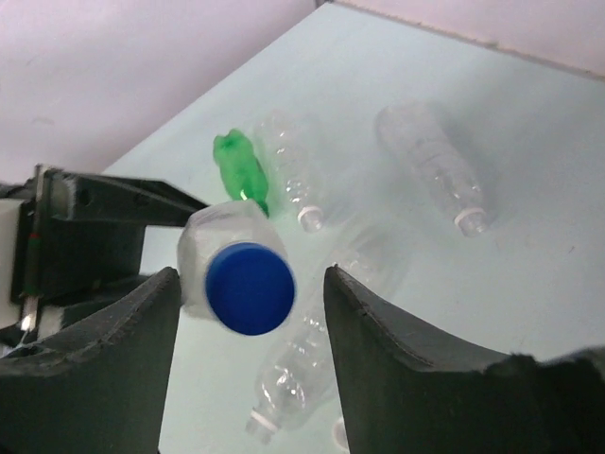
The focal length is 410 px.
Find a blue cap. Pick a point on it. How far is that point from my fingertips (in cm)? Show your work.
Where the fingertips would meet: pixel (250, 276), depth ≈ 14.9 cm
Blue cap: pixel (250, 286), depth ≈ 13.1 cm
Ahead = object depth - fingertip depth = 13.1 - 14.9 = -1.8 cm
Right of the fingertips ≈ 0.0 cm
Down from the fingertips ≈ 0.1 cm
Total distance = √(ahead² + right² + down²) = √((-1.8)² + 0.0² + 0.1²) = 1.8 cm
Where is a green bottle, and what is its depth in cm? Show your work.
Pixel: (244, 179)
Edges: (223, 183), (261, 167)
Span in pixels = √((261 - 223)² + (183 - 167)²) = 41 px
Real span ≈ 5.8 cm
Depth = focal length · real span / span in pixels = 410 · 5.8 / 41 = 58.0 cm
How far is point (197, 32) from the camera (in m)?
0.76
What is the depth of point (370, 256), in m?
0.48
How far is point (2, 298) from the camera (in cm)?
17.8
